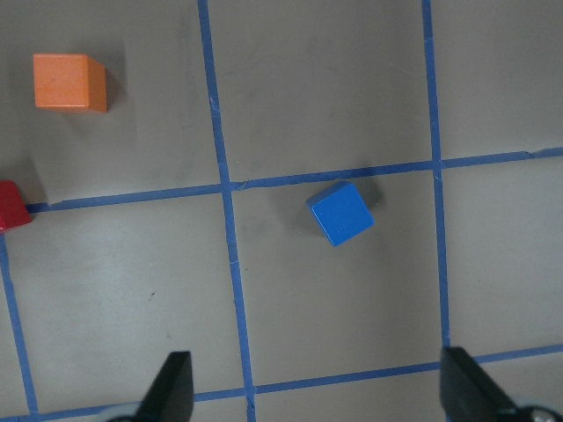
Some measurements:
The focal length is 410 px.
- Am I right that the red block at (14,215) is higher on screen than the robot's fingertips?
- yes
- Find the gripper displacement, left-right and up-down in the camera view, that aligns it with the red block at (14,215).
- 28.3 cm to the left and 2.5 cm up
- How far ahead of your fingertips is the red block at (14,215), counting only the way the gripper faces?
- 25.3 cm
